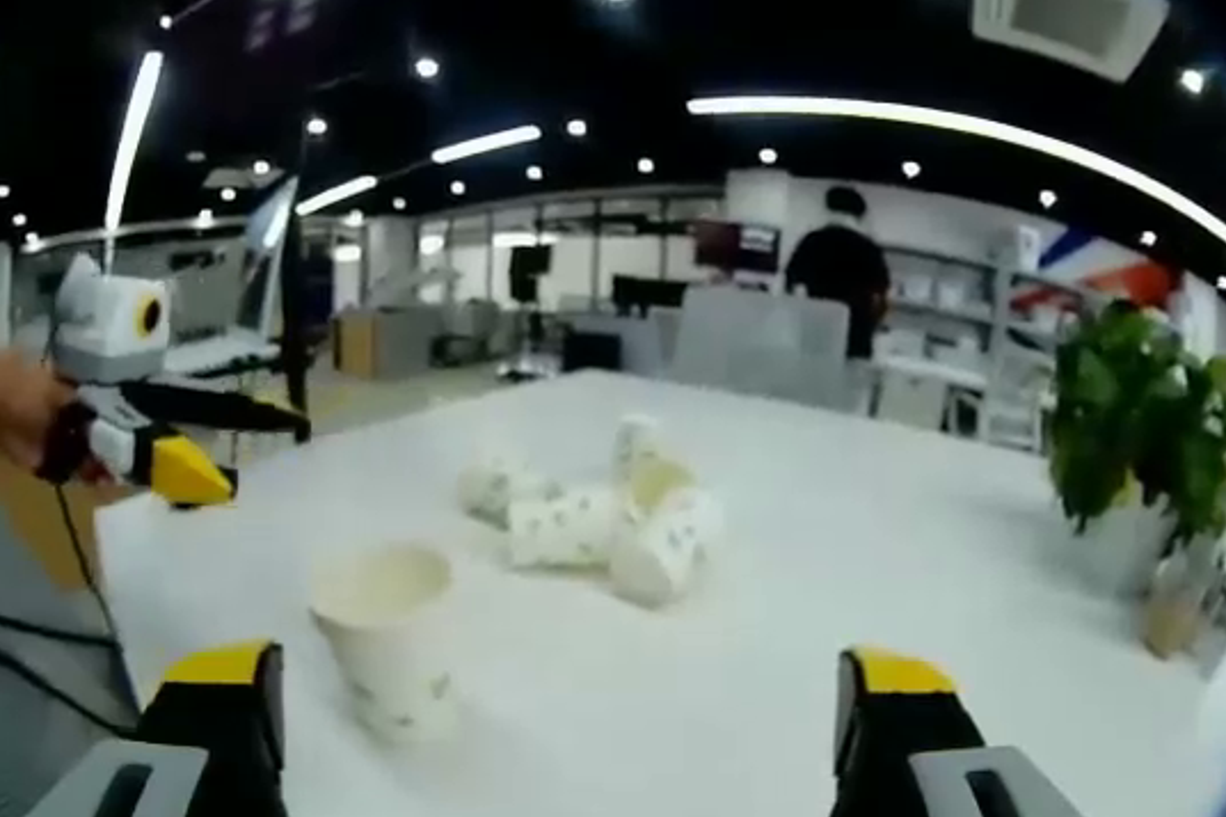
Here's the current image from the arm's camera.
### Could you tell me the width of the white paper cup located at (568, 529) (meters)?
Approximately 0.060 meters

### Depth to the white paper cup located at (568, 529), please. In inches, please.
Approximately 14.4 inches

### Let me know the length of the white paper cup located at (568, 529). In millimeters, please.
Approximately 86 millimeters

